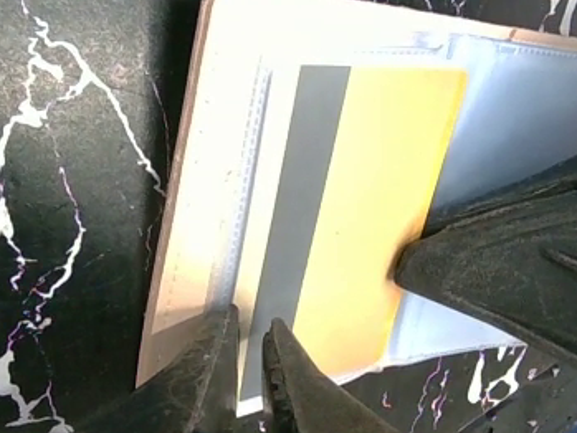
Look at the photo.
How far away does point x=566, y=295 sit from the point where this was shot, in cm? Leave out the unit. 16.4
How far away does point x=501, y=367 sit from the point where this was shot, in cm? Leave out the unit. 26.7
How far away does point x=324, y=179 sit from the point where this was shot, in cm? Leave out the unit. 14.5
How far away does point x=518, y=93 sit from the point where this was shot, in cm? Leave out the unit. 17.9
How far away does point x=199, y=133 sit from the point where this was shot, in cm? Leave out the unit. 12.2
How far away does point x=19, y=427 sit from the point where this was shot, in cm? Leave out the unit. 12.7
